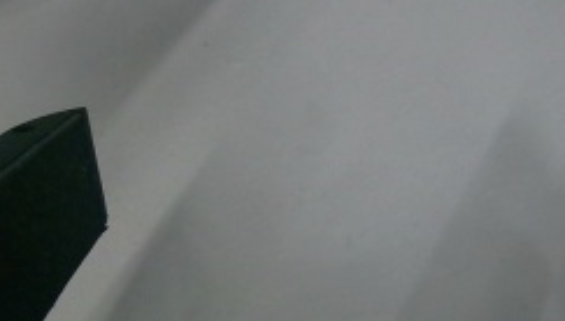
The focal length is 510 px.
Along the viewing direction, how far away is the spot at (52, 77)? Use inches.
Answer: 5.4 in
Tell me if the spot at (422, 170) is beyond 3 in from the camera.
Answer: yes
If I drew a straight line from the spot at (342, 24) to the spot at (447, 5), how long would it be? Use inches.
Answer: 1.1 in
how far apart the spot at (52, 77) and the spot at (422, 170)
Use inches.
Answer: 3.9 in
